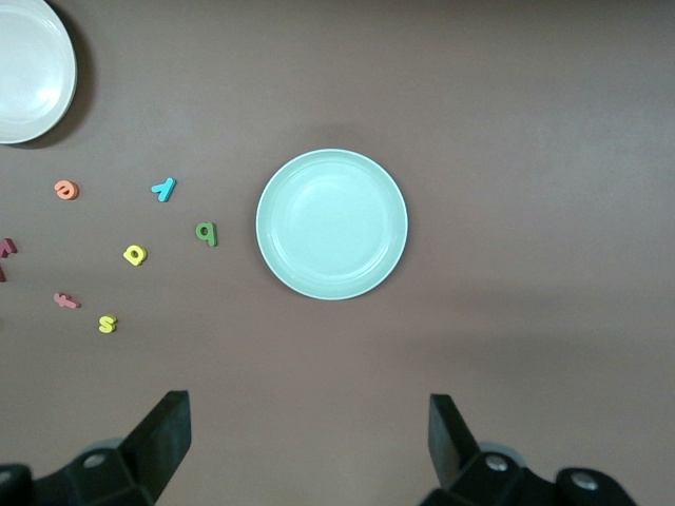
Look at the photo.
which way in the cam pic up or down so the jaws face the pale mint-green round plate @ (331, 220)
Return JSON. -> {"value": "up"}
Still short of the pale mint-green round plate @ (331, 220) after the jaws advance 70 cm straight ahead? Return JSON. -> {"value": false}
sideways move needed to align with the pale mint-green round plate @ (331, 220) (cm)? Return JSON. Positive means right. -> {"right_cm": 0.3}
